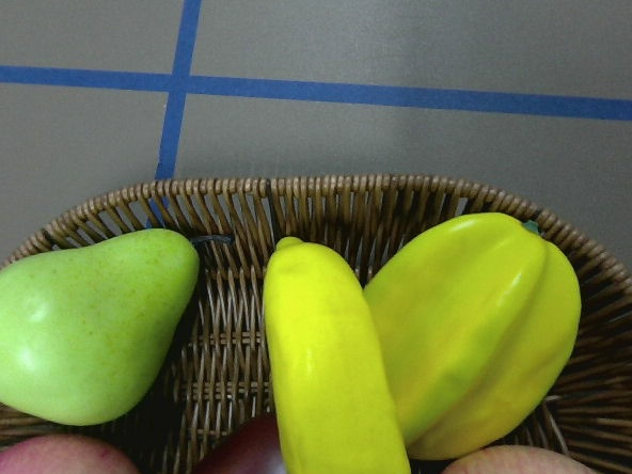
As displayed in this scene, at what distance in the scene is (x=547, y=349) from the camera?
0.554ft

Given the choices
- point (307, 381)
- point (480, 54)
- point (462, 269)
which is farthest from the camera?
point (480, 54)

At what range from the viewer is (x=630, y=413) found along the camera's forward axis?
19.3cm

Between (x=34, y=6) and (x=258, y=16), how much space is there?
0.134 metres

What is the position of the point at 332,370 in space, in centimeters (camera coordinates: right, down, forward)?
(0.5, 3.8, 14.1)

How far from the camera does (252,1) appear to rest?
10.35 inches

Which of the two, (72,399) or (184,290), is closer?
(72,399)

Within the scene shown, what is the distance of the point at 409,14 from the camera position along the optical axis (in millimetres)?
251

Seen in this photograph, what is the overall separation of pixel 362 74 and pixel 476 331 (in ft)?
0.494

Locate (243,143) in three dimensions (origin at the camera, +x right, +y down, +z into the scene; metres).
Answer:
(-0.037, -0.048, 0.254)

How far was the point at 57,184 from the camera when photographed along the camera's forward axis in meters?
0.265

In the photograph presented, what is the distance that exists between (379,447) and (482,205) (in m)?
0.104

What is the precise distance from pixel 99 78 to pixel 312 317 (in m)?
0.201

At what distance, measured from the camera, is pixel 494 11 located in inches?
9.68

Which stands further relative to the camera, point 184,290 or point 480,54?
point 480,54

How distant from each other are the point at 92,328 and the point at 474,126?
19.1cm

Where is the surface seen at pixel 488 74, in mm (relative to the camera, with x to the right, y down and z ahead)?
(84, -80, 243)

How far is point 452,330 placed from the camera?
0.517 feet

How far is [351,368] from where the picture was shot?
0.142 m

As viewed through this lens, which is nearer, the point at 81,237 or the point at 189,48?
the point at 81,237

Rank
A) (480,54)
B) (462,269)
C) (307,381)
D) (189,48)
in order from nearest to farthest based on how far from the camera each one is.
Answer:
1. (307,381)
2. (462,269)
3. (480,54)
4. (189,48)

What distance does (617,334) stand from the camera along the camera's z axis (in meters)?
0.191
